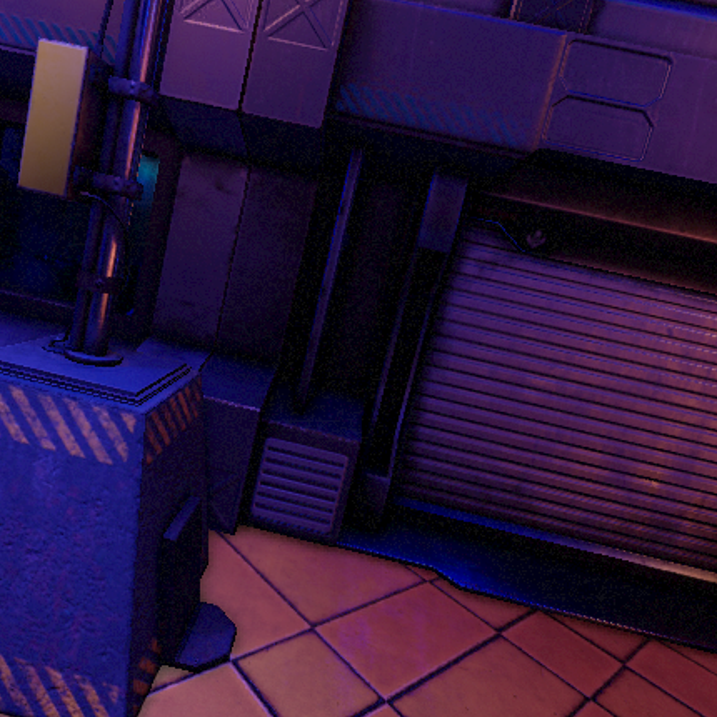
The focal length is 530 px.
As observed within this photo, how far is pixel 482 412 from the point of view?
368cm

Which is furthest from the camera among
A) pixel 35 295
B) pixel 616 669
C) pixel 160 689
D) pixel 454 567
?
pixel 35 295

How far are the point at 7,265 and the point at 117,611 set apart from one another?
294 centimetres

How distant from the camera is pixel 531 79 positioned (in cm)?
278

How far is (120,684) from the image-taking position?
1655 millimetres

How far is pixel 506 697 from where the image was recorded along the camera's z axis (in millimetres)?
2387

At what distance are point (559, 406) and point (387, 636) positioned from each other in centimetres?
190

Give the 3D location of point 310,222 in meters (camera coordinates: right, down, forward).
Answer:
(-0.31, -0.86, 3.28)

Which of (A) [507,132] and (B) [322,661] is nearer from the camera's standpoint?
(B) [322,661]

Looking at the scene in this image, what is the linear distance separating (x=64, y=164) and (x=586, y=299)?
10.1 feet

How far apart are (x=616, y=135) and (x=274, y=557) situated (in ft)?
9.33

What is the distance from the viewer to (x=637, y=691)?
269cm

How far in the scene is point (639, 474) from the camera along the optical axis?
3.78 meters

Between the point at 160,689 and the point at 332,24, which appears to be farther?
the point at 332,24

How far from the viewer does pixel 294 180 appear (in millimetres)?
3220

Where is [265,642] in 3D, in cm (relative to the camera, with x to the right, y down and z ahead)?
(-40, 119, 228)

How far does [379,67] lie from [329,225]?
0.96 m

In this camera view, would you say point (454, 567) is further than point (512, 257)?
No

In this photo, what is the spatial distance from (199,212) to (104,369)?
1656mm

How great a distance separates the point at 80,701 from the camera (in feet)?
5.40

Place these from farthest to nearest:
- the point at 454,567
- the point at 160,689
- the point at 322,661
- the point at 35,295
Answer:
1. the point at 35,295
2. the point at 454,567
3. the point at 322,661
4. the point at 160,689

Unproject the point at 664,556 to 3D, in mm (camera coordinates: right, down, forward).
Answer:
(2017, 1309, 3880)

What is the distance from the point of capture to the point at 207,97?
8.56ft
